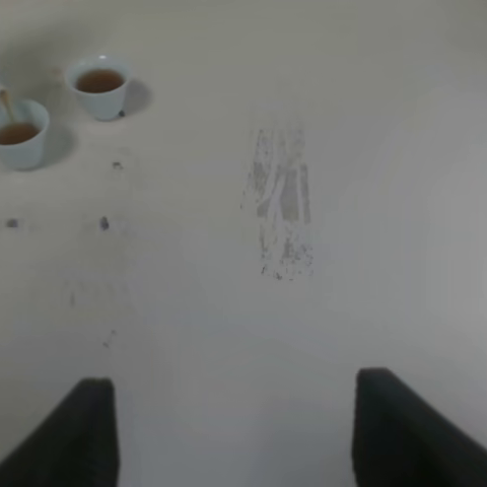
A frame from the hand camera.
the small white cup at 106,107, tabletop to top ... 4.3 cm.
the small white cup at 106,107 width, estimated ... 5.3 cm.
